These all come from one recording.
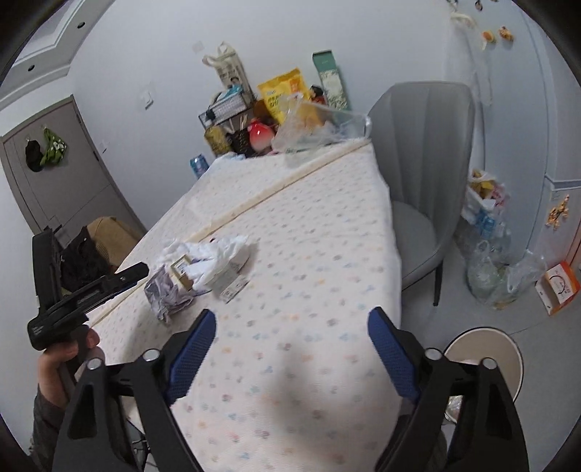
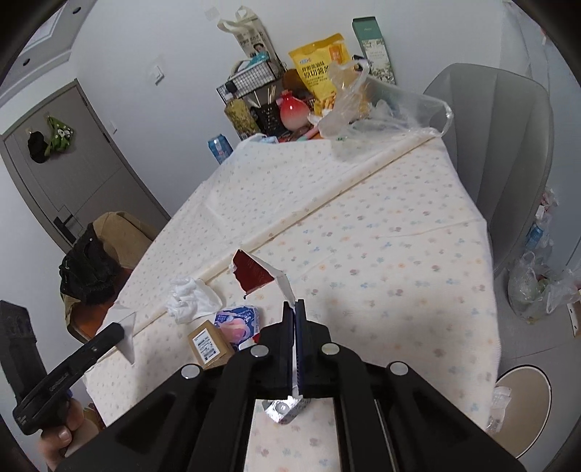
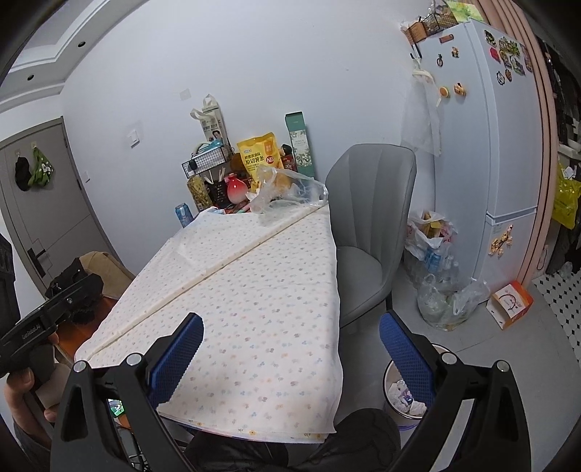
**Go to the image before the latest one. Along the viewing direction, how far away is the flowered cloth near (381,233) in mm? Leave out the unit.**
251

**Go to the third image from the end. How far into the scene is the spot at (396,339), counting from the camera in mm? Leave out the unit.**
80

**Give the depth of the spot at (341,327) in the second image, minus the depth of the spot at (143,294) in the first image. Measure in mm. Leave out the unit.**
-166

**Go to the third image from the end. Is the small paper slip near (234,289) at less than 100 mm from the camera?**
nope

